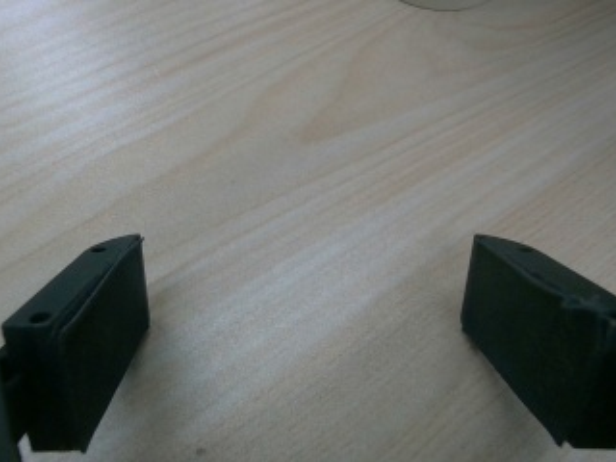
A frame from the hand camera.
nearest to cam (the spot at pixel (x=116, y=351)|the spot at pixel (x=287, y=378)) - The spot at pixel (x=116, y=351).
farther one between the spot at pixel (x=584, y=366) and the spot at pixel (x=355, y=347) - The spot at pixel (x=355, y=347).
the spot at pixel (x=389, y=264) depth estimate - 12 cm.
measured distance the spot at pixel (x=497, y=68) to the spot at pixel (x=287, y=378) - 14 cm.
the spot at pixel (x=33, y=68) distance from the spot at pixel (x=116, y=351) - 12 cm.
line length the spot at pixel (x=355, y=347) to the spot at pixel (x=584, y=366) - 5 cm.
